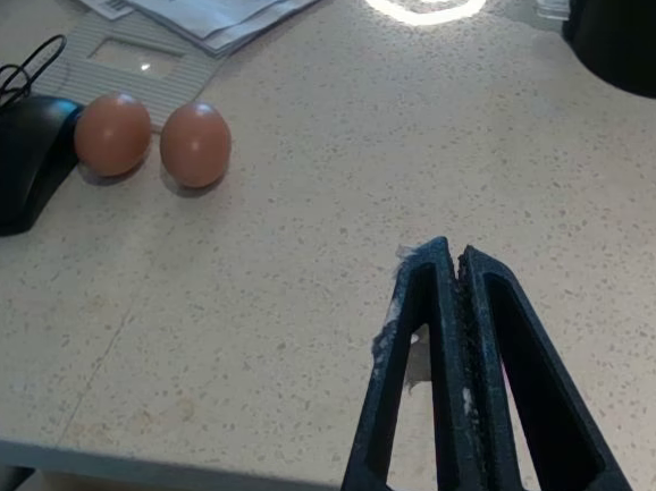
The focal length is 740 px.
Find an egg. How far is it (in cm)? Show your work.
Position in the image: (196, 132)
Endpoints: (195, 102), (195, 187)
Size in pixels = 187 - 102 = 85 px
Actual size ≈ 5.4 cm
Depth = focal length · actual size / size in pixels = 740 · 5.4 / 85 = 47.0 cm
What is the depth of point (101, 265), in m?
0.443
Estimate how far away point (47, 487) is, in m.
1.028
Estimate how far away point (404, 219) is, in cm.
45.8
